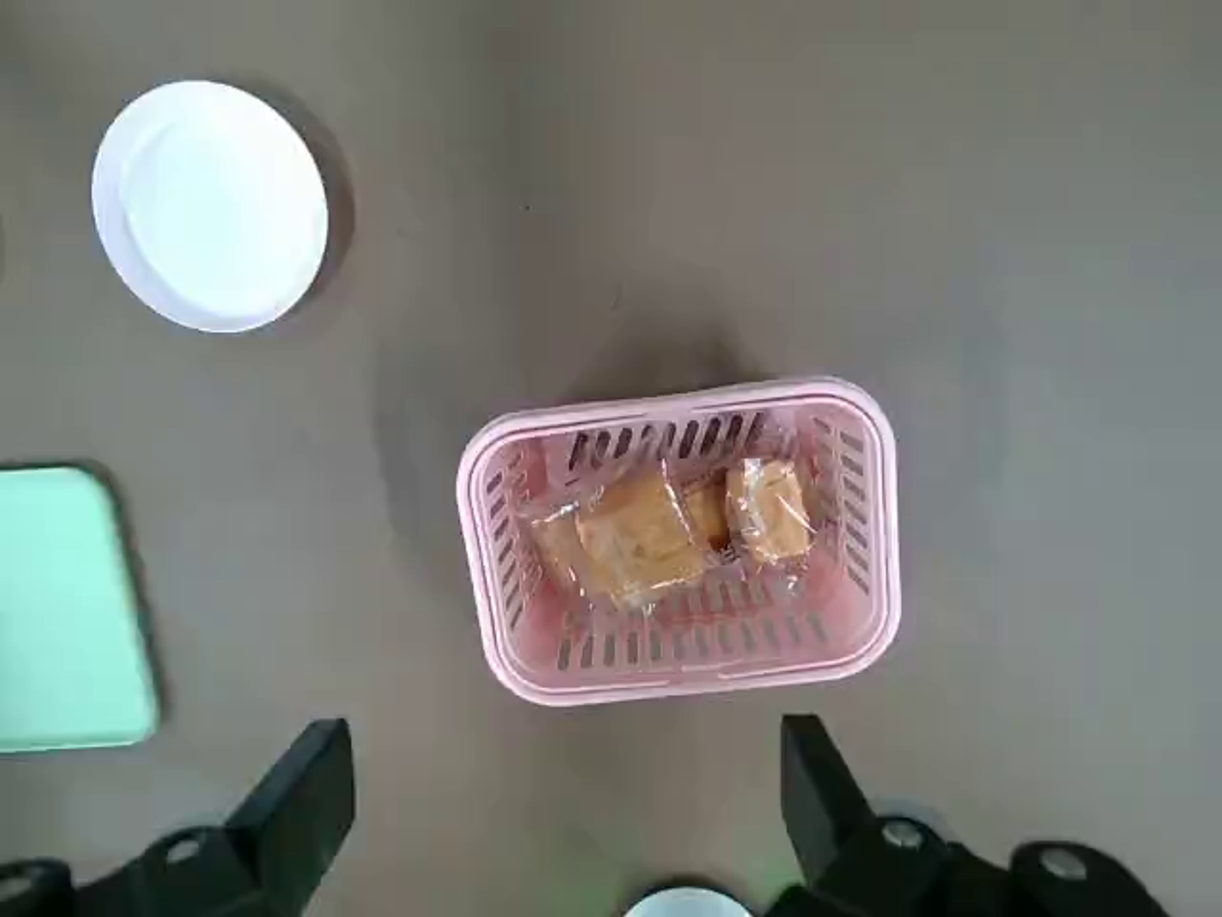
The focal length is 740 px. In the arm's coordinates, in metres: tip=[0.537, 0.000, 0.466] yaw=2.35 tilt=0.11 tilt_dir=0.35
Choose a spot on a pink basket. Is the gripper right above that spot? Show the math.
Pink basket: pixel (676, 541)
Going straight down, the gripper lands at: (629, 410)
Gap right in the picture: about 0.035 m
Gap up in the picture: about -0.071 m
Picture right, in the arm's axes = (cos(yaw), sin(yaw)) = (cos(2.35), sin(2.35)) = (-0.703, 0.711)
Picture up, in the arm's axes = (-sin(yaw), cos(yaw)) = (-0.711, -0.703)
Move = gap right * picture right + gap up * picture up = 0.035 * (-0.703, 0.711) + (-0.071) * (-0.711, -0.703) = (0.026, 0.075) m
New position = tip + move = (0.537, 0.000) + (0.026, 0.075) = (0.563, 0.075) m
Length of the move = sqrt(0.026^2 + 0.075^2) = 0.079 m
Lined up (within 0.02 m)? 0.079 >= 0.02, so no
